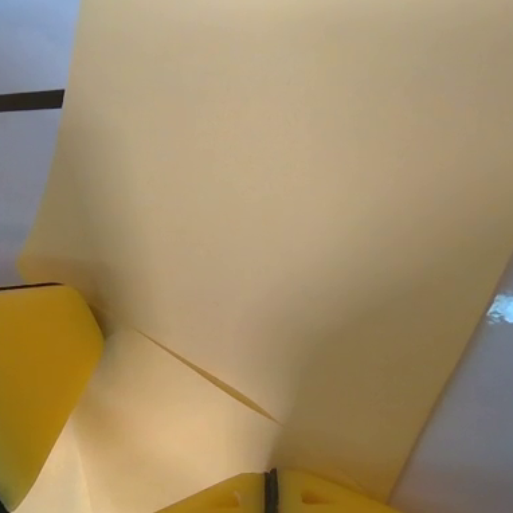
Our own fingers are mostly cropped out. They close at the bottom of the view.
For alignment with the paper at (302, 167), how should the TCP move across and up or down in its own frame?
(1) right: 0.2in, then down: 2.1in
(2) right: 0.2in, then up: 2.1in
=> 2
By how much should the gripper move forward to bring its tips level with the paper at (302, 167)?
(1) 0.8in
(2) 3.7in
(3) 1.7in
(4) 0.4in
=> 1
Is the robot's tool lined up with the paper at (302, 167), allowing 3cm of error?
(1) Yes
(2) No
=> 2
